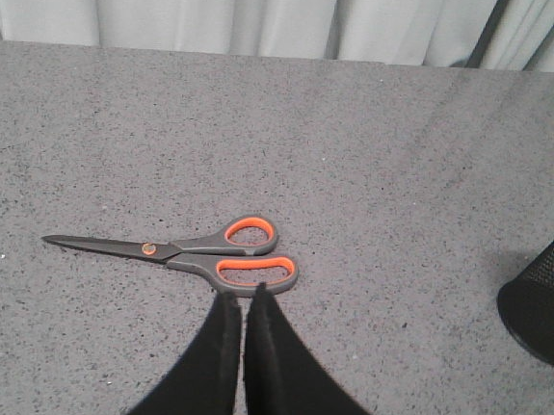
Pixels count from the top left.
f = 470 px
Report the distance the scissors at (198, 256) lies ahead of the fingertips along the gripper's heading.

approximately 23.5 centimetres

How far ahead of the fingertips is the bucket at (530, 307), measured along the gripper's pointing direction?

approximately 22.3 centimetres

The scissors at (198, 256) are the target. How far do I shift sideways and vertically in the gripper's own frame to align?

3.4 centimetres to the left, then 10.8 centimetres down

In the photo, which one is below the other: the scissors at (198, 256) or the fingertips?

the fingertips

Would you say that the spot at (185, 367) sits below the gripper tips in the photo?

yes

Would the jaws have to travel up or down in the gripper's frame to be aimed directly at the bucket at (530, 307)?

down

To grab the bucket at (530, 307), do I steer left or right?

right

